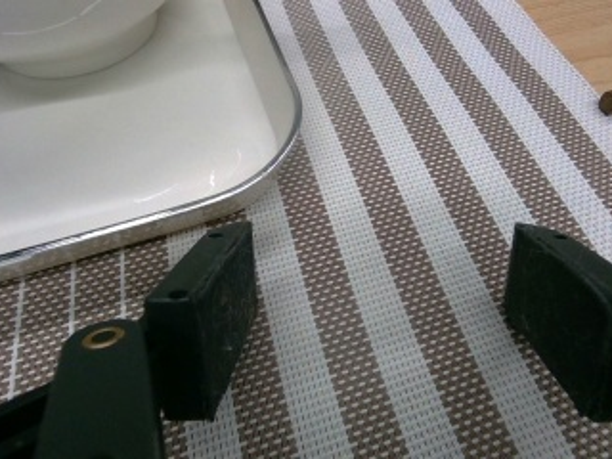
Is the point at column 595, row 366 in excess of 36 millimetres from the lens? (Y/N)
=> Y
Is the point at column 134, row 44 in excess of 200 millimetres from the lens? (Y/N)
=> N
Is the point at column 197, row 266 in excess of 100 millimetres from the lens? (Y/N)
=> N
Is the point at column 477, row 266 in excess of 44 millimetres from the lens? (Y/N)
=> Y
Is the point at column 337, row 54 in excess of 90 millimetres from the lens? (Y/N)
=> Y
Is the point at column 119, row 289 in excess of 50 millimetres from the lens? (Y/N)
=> Y
